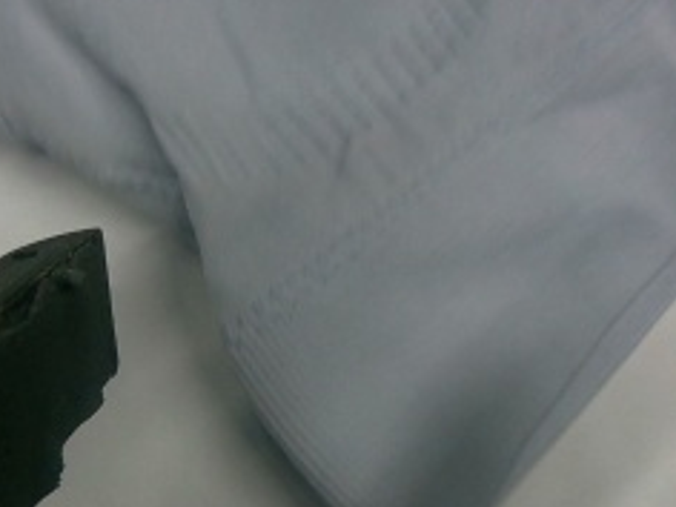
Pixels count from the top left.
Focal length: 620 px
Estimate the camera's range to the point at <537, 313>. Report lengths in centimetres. 13.7 cm
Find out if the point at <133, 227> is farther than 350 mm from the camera No
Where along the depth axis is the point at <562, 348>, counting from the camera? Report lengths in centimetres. 13.9 cm
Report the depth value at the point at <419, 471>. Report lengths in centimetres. 11.8 cm
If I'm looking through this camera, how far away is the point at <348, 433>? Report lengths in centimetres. 11.6 cm
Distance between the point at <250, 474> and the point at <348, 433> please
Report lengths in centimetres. 2.6 cm
